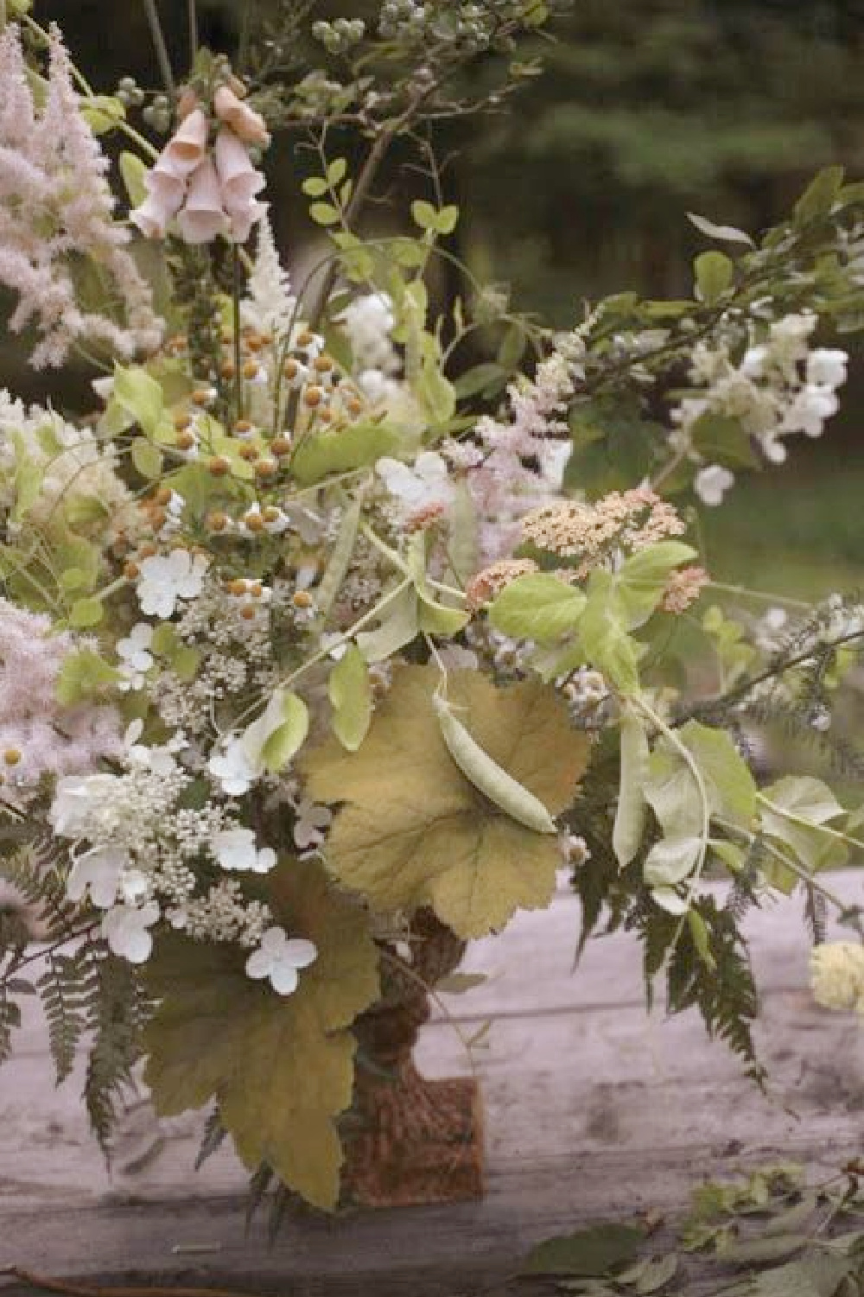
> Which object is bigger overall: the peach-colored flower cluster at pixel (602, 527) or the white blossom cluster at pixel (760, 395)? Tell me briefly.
the white blossom cluster
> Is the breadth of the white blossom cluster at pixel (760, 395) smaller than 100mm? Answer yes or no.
yes
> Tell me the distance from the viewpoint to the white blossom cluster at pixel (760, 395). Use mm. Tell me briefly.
1474mm from the camera.
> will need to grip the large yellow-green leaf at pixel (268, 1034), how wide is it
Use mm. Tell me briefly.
Best guess: 85mm.
